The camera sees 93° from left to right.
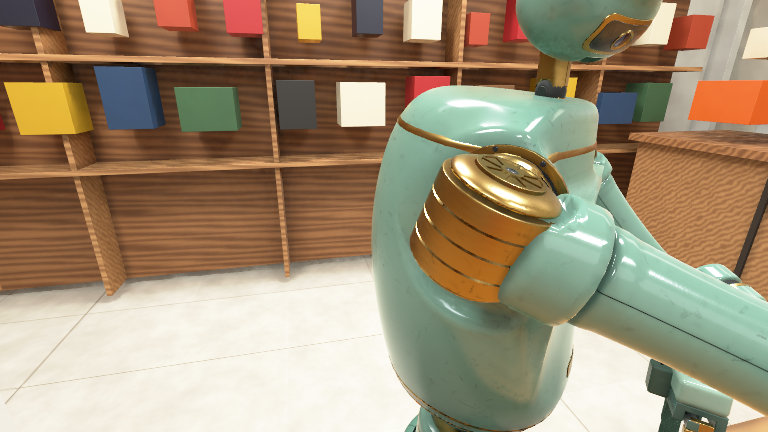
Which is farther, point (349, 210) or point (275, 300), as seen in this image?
point (349, 210)

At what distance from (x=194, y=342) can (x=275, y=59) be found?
164.1cm

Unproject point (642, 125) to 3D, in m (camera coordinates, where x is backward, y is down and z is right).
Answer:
(-3.133, -0.773, 2.207)

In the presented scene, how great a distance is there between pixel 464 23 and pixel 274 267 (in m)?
2.158

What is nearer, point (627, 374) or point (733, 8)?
point (627, 374)

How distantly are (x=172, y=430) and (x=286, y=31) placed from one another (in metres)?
2.187

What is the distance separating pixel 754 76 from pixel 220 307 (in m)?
4.597

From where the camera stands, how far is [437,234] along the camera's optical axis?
28.4cm

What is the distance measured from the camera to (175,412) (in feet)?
5.159

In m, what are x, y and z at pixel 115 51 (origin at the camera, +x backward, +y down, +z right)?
(-2.120, -0.950, -1.551)

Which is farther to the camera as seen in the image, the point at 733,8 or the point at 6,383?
the point at 733,8

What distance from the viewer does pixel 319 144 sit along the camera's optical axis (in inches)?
100.78

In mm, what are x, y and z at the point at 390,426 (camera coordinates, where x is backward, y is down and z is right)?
(-1512, 868, 27)

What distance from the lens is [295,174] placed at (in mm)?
2589

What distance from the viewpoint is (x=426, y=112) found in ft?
1.355

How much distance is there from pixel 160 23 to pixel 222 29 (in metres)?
0.370

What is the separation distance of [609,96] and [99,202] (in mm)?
3500

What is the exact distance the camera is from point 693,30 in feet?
8.709

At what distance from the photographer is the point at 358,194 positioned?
274.6 centimetres

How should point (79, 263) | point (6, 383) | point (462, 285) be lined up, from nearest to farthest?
point (462, 285) → point (6, 383) → point (79, 263)

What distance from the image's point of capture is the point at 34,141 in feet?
7.124

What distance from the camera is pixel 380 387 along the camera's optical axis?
1707mm

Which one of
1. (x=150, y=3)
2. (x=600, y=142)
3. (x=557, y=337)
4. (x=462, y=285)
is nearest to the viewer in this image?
(x=462, y=285)
